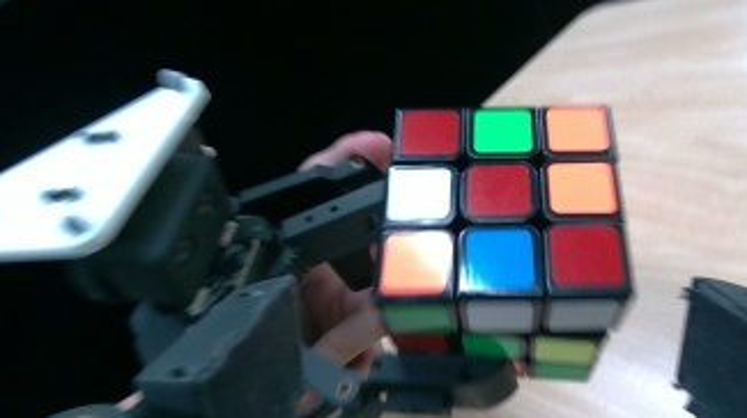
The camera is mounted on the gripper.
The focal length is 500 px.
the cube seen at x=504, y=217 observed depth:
11.4 cm
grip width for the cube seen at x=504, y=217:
5.5 cm
